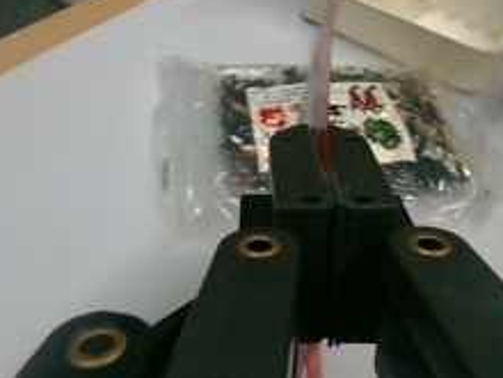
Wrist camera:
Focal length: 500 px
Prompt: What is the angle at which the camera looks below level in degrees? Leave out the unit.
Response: 48

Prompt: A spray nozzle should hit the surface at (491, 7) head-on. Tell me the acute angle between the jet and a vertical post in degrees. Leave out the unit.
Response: 86

